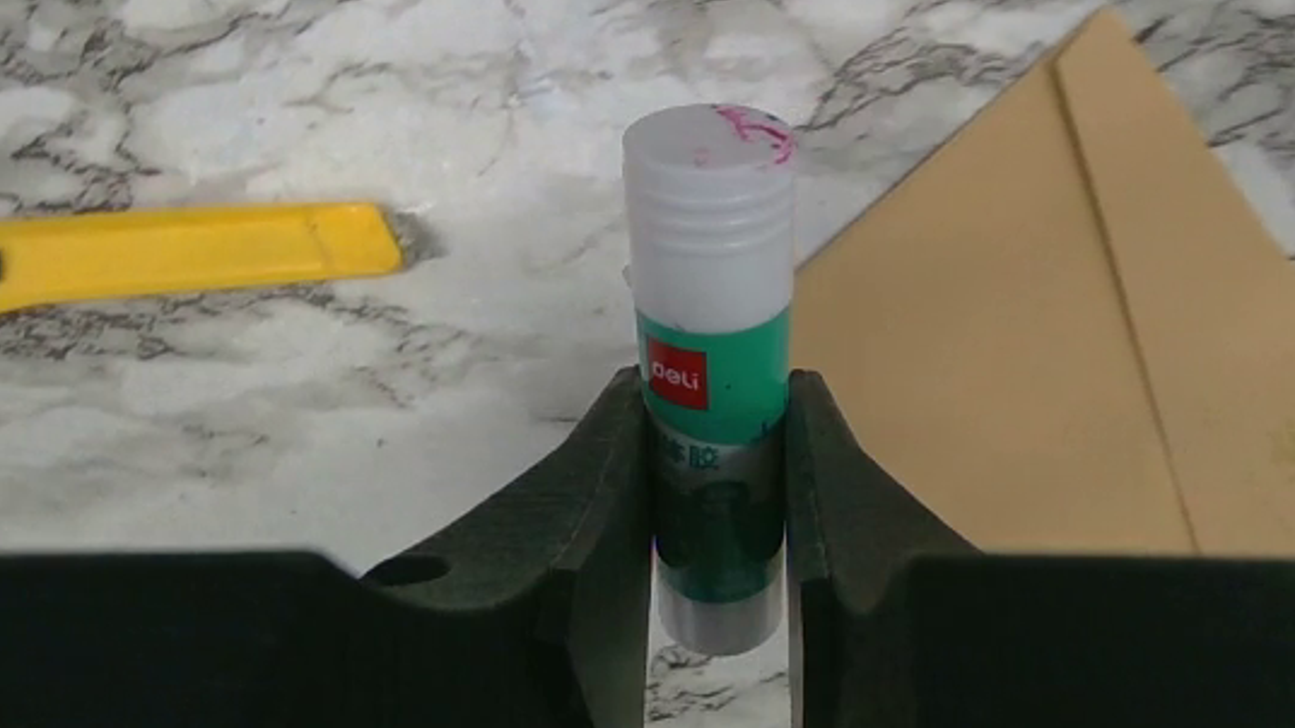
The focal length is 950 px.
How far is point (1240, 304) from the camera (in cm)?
20.5
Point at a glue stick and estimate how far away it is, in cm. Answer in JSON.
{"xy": [707, 165], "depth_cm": 10.0}
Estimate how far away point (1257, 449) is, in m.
0.21
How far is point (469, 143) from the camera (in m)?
0.18
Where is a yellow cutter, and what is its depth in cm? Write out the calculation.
Pixel: (177, 249)
Edges: (188, 210), (195, 289)
Apparent size = √((195 - 188)² + (289 - 210)²) = 79 px
Physical size ≈ 1.4 cm
Depth = focal length × physical size / apparent size = 950 × 1.4 / 79 = 16.8 cm
